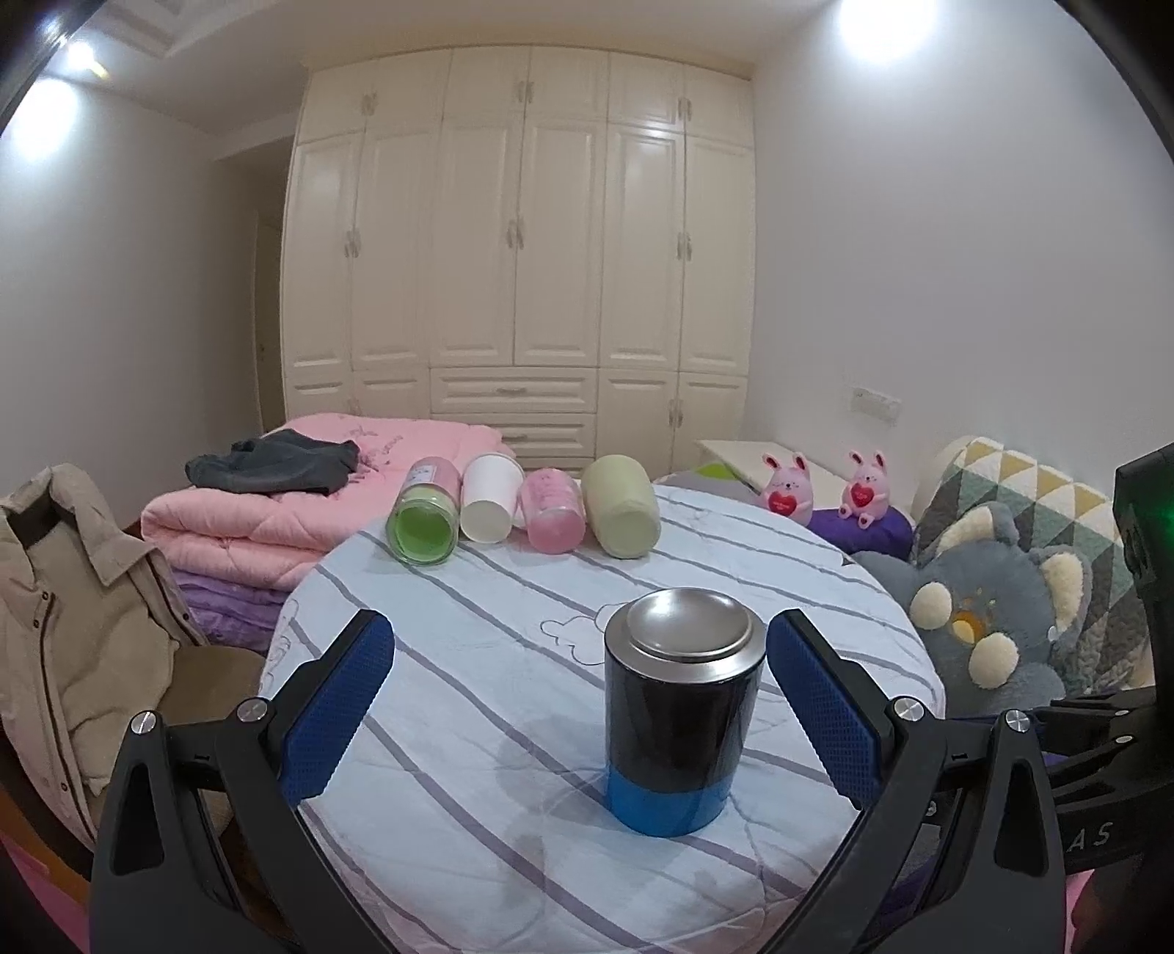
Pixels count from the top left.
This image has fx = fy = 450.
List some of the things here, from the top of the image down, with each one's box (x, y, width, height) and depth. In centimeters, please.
- white wardrobe: [281, 46, 473, 432], 187.4 cm
- pink quilt: [142, 413, 368, 178], 82.4 cm
- dark gray clothing: [186, 429, 173, 66], 95.9 cm
- pink bunny toy: [839, 451, 51, 78], 83.4 cm
- white cup: [460, 453, 65, 90], 45.3 cm
- pink bunny toy: [760, 454, 54, 72], 78.6 cm
- pale green cup: [581, 455, 79, 103], 41.2 cm
- green plastic jar: [386, 457, 74, 108], 39.7 cm
- pink plastic jar: [520, 468, 66, 87], 41.9 cm
- black and blue canister: [605, 589, 160, 248], 14.1 cm

